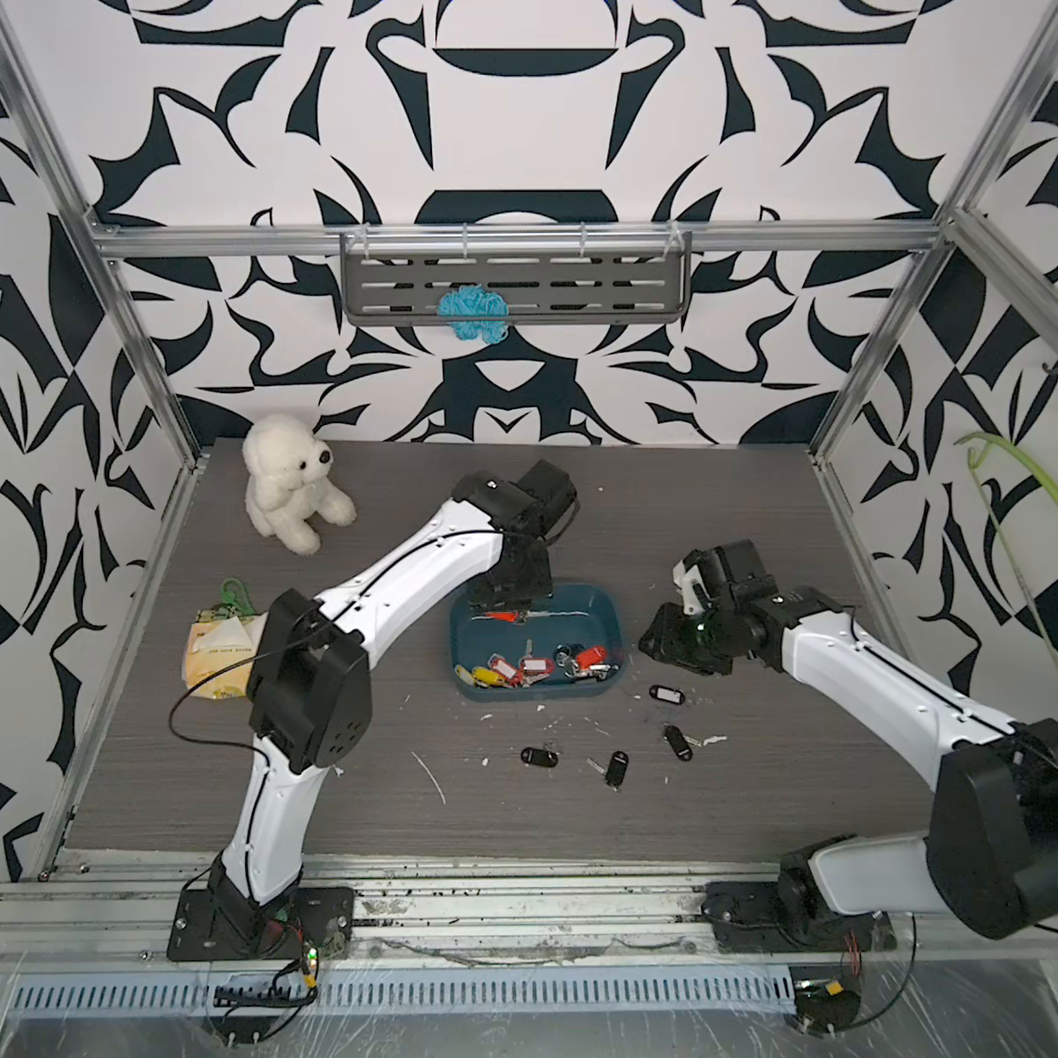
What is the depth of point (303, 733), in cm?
52.2
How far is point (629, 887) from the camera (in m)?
0.788
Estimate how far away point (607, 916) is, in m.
0.766
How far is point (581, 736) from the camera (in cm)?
89.8
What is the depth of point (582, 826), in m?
0.821
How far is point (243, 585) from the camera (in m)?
1.034
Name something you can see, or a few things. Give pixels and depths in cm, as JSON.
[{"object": "white teddy bear", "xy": [289, 488], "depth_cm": 97.9}]
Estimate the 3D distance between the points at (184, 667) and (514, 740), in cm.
46.0
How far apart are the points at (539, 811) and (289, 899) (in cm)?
31.1
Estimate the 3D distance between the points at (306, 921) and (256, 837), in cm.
22.2
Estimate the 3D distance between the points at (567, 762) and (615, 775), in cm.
6.3
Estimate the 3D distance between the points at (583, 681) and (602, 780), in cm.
13.3
